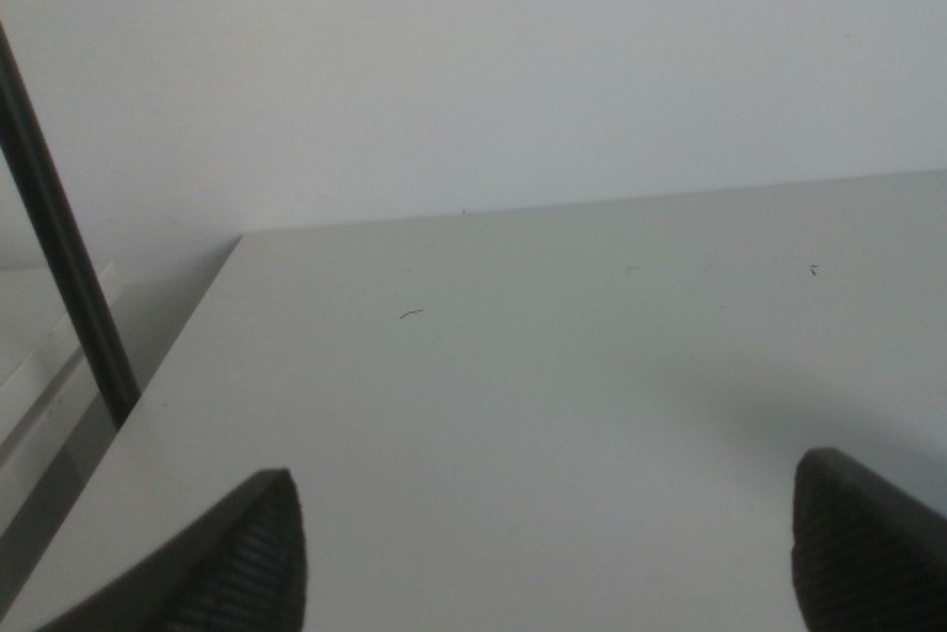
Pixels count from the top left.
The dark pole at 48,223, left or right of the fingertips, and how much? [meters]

0.262 meters left

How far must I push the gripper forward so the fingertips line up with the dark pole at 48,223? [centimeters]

32.6 centimeters

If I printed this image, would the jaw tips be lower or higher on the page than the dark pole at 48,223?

lower

